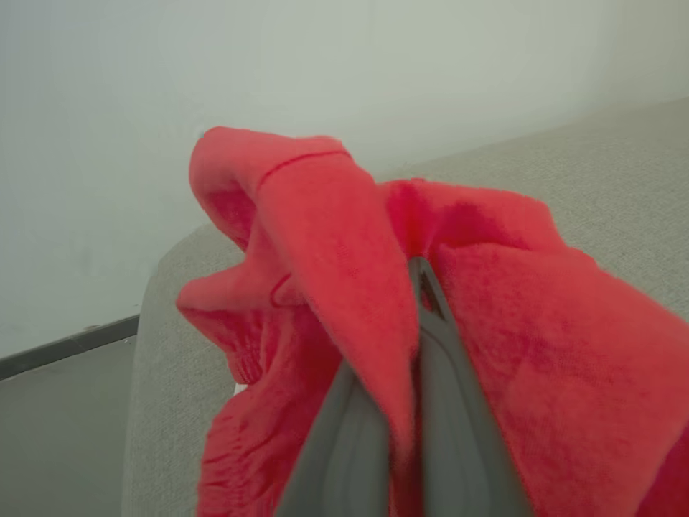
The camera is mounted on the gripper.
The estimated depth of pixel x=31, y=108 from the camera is 0.492 meters.
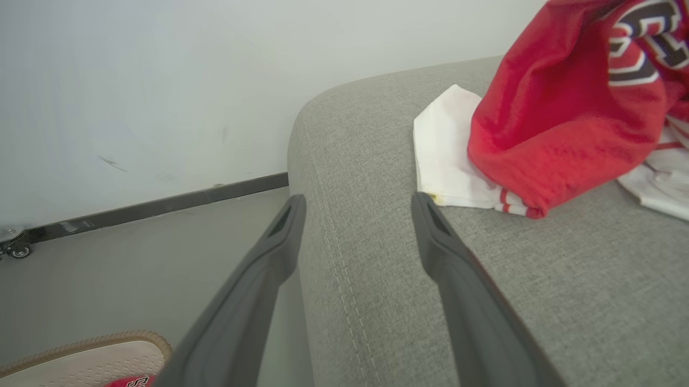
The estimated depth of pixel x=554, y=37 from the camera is 0.161 meters.
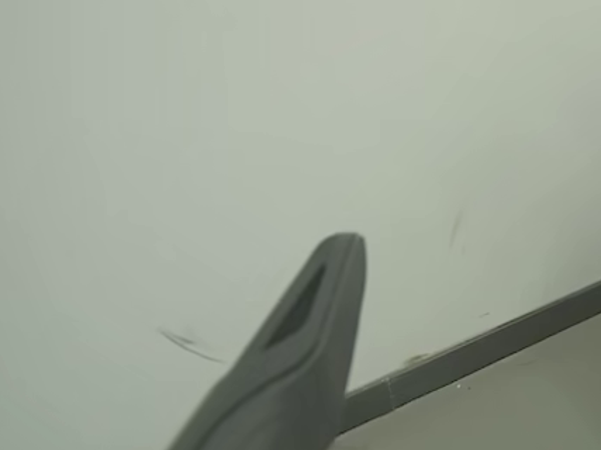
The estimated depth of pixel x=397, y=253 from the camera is 0.680 meters.
